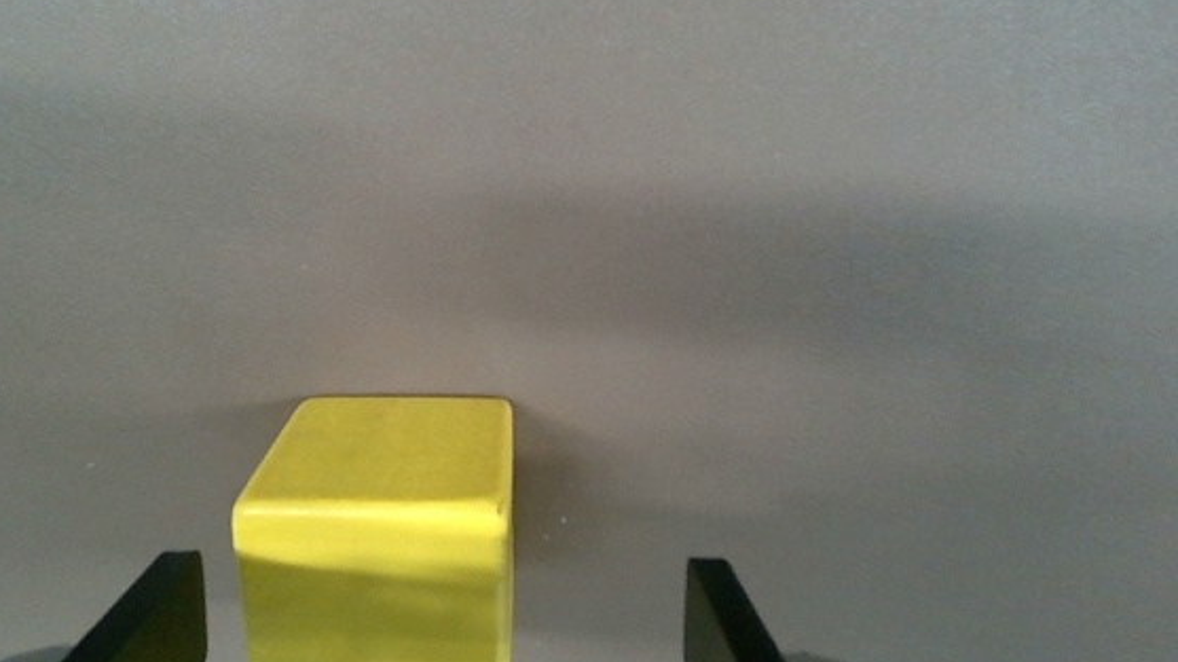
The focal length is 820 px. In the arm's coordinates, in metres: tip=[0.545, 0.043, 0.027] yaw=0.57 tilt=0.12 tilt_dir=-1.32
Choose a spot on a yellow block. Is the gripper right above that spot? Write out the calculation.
Yellow block: pixel (371, 519)
Going straight down, the gripper lands at: (452, 578)
Gap right in the image ≈ -0.012 m
Gap up in the image ≈ 0.023 m
Image right, in the arm's axes = (cos(yaw), sin(yaw)) = (cos(0.57), sin(0.57)) = (0.842, 0.540)
Image up, in the arm's axes = (-sin(yaw), cos(yaw)) = (-0.540, 0.842)
Move = gap right × image right + gap up × image up = -0.012 × (0.842, 0.540) + 0.023 × (-0.540, 0.842) = (-0.023, 0.013) m
Target = tip + move = (0.545, 0.043) + (-0.023, 0.013) = (0.522, 0.056) m
Distance to move = √((-0.023)² + 0.013²) = 0.026 m
Lined up (within 0.02 m)? 0.026 ≥ 0.02, so no
